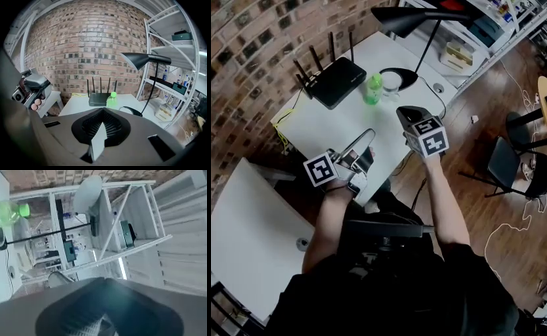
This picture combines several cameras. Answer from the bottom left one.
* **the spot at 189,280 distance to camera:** 2.3m
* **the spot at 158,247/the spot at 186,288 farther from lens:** The spot at 158,247
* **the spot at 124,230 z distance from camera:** 1.1m
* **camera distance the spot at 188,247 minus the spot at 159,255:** -0.9m
